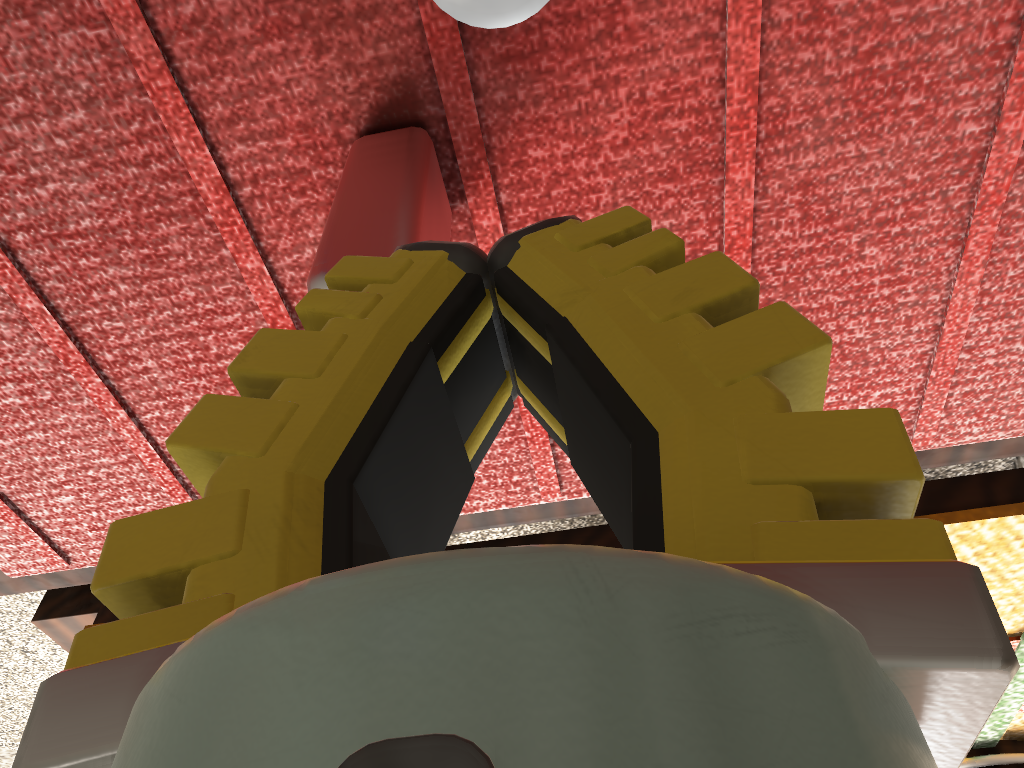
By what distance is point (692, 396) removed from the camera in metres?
0.08

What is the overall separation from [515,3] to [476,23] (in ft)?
0.07

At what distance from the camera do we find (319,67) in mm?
452

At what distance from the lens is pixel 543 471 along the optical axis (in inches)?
27.68

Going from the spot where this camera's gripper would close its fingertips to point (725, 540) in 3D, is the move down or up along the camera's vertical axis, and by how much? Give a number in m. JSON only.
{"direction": "down", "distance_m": 0.020}

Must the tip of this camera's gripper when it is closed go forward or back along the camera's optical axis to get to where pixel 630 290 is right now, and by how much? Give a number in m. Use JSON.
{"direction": "back", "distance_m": 0.025}

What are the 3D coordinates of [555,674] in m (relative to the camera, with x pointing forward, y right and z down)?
(0.040, 0.002, 0.016)

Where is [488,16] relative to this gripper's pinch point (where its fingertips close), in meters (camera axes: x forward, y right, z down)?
(0.255, -0.011, -0.183)

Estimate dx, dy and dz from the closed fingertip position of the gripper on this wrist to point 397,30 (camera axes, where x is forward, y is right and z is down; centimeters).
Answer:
(32.1, -6.8, -20.8)

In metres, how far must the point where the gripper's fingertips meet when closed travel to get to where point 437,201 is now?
0.36

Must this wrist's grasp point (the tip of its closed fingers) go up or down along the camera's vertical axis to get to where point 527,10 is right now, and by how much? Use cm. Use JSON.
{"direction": "up", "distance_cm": 18.6}

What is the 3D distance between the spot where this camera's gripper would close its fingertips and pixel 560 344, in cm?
2.7

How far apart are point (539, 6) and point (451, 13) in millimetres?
46

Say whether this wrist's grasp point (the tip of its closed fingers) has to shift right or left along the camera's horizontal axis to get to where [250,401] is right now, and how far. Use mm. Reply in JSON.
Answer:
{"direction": "left", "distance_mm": 31}

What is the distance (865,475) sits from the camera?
0.217ft

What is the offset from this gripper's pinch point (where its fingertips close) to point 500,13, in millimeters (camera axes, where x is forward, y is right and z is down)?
(253, -5, -184)

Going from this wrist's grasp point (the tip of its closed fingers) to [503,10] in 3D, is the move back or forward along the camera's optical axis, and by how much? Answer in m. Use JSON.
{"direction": "forward", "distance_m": 0.252}

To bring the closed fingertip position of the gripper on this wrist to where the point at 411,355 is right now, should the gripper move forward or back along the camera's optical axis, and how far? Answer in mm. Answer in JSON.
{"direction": "back", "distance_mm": 22}

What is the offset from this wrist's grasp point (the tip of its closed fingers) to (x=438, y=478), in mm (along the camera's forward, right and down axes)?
(-15, -9, 20)
